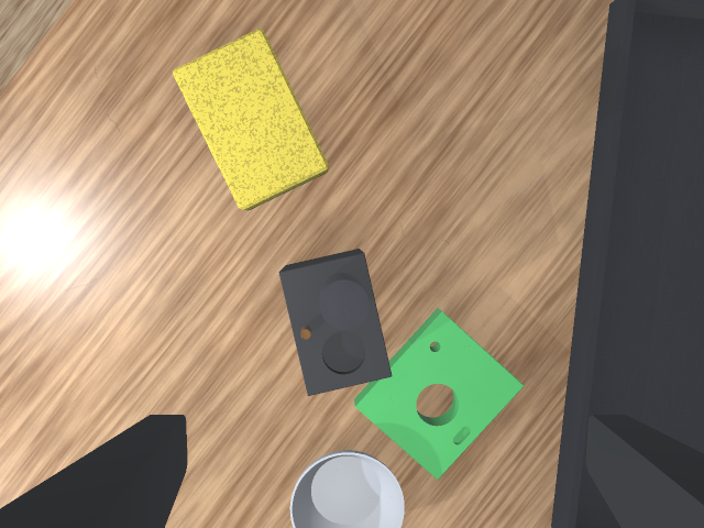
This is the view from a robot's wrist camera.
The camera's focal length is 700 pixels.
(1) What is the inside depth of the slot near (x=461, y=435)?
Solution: approx. 5 mm
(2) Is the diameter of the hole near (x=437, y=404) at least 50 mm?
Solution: no
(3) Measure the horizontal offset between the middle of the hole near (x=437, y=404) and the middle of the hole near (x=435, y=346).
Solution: approx. 43 mm
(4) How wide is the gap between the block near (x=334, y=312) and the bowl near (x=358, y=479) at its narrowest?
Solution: approx. 52 mm
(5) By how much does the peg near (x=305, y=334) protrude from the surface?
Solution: approx. 17 mm
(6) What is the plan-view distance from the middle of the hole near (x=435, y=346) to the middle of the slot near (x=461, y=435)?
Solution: approx. 69 mm
